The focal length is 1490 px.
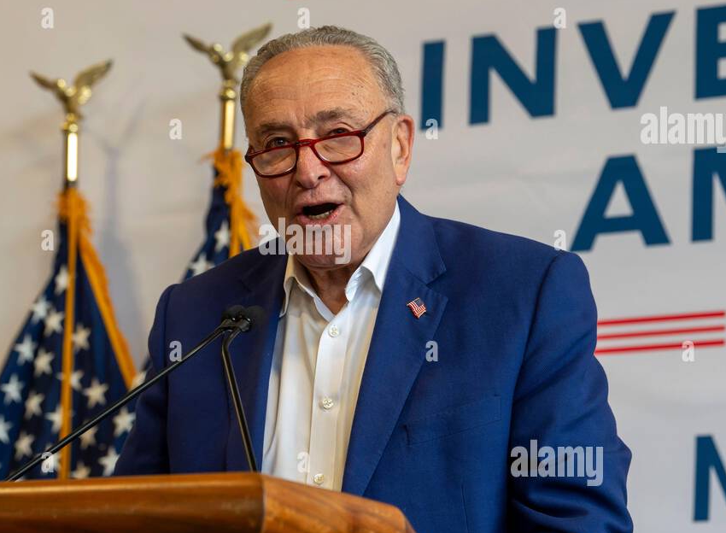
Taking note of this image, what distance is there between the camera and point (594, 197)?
161 inches

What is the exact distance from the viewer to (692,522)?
3804 millimetres

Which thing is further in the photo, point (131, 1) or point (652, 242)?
point (131, 1)

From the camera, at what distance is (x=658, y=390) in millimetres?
3889

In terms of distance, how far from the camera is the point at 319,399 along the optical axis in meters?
2.69

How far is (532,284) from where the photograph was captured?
265 centimetres

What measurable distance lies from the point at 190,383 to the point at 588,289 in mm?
750

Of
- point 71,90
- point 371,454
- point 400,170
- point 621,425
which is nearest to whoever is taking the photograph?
point 371,454

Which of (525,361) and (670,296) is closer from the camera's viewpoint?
(525,361)

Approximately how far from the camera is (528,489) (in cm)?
244

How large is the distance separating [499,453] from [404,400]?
18cm

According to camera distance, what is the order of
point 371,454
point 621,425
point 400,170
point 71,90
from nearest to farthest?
point 371,454 < point 400,170 < point 621,425 < point 71,90

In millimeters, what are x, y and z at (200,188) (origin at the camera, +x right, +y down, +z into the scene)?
(-503, -242, 4604)

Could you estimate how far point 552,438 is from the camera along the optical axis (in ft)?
8.01

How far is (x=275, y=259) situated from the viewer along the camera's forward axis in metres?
3.00

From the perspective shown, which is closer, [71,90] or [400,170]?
[400,170]

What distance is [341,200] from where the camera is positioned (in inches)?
109

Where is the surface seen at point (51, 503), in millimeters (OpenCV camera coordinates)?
(-338, 258, 1609)

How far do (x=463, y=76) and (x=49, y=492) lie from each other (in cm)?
290

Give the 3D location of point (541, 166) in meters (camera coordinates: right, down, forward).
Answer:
(0.50, -0.28, 4.17)

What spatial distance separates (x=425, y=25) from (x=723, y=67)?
880 millimetres

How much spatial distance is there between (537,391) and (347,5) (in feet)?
7.32

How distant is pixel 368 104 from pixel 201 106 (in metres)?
1.91
